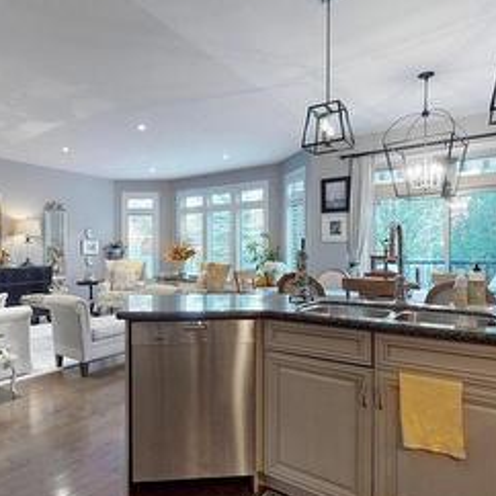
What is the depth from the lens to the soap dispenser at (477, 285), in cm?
220.1
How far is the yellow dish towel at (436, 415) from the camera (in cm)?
166.6
